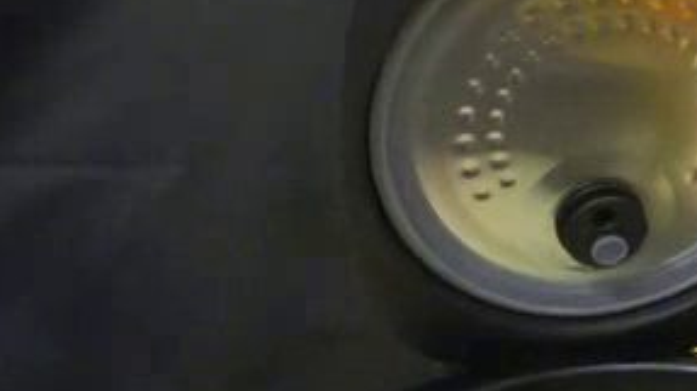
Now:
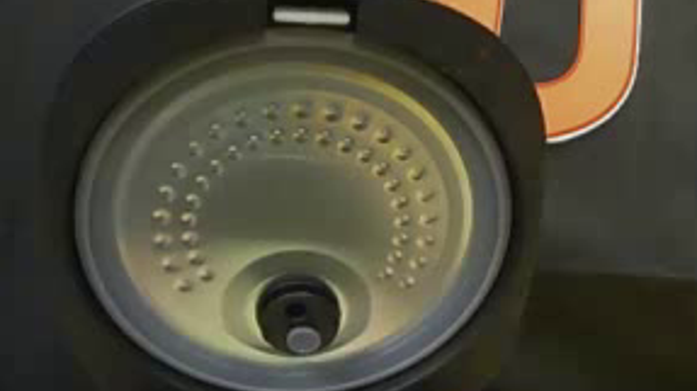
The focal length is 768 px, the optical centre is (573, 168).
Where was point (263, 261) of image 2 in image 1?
[568, 163]
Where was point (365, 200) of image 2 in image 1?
[682, 94]
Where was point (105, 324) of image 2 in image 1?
[391, 240]
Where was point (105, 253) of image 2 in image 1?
[400, 159]
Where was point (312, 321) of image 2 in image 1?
[620, 229]
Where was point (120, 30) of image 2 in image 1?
out of view
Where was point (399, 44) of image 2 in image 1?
out of view
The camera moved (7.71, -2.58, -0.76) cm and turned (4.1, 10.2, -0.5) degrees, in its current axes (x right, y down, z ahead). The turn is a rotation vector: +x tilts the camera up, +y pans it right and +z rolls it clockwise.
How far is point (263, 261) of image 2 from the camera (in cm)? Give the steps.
Same point in image 1: (568, 163)
Lens distortion: too large to triangulate
Estimated depth ≈ 31.3 cm
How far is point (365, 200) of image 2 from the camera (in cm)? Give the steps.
Same point in image 1: (682, 94)
Lens distortion: too large to triangulate
Estimated depth ≈ 31.8 cm
